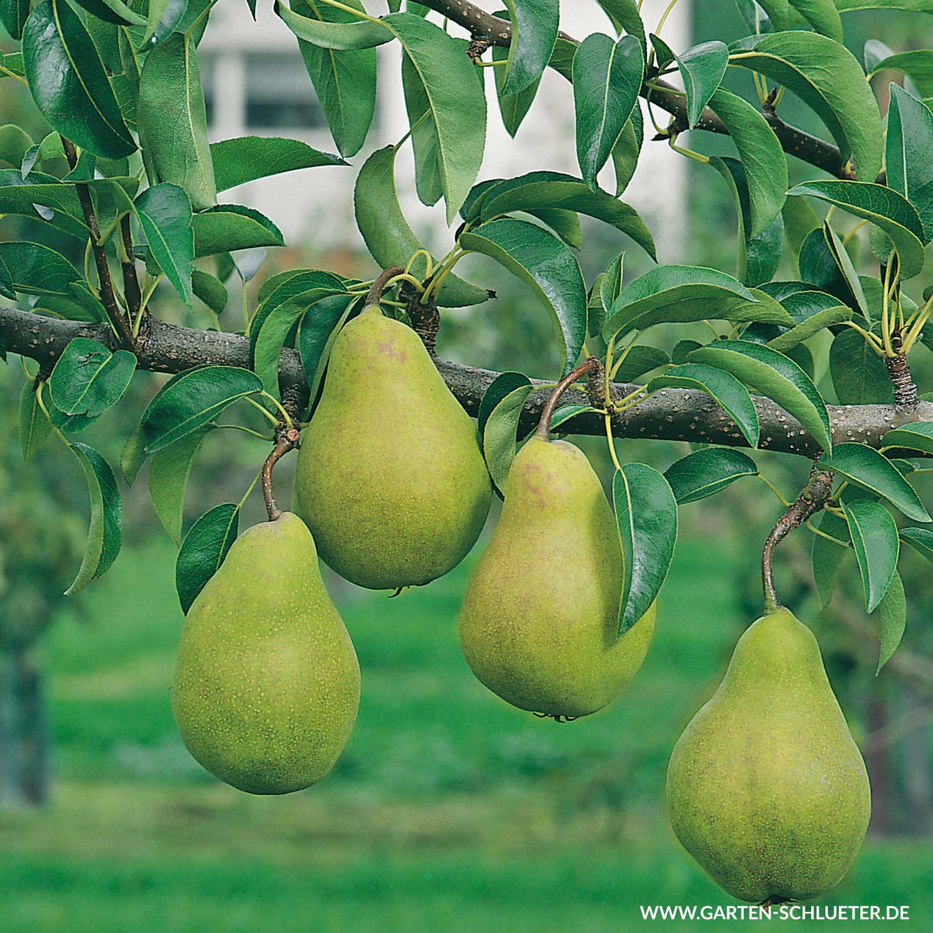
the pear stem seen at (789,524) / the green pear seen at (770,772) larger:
The green pear.
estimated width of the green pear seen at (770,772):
7.2 cm.
